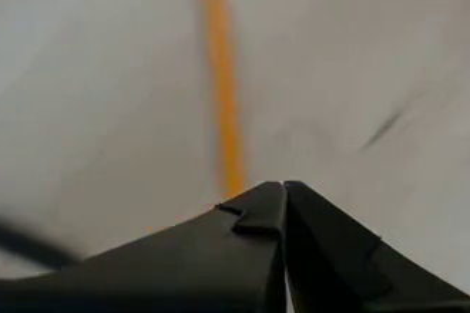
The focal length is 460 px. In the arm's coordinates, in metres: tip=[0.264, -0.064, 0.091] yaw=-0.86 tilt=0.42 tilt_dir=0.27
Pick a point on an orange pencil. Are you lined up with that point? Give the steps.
Orange pencil: pixel (221, 76)
Spot straight below the gripper: (206, 170)
Offset right in the picture ≈ 0.006 m
Offset up in the picture ≈ 0.042 m
Picture right, in the arm's axes = (cos(yaw), sin(yaw)) = (cos(-0.86), sin(-0.86)) = (0.652, -0.758)
Picture up, in the arm's axes = (-sin(yaw), cos(yaw)) = (0.758, 0.652)
Move = offset right * picture right + offset up * picture up = 0.006 * (0.652, -0.758) + 0.042 * (0.758, 0.652) = (0.036, 0.023) m
Target = tip + move = (0.264, -0.064) + (0.036, 0.023) = (0.300, -0.041) m
Length of the move = sqrt(0.036^2 + 0.023^2) = 0.043 m
Lined up (within 0.02 m)? 0.043 >= 0.02, so no
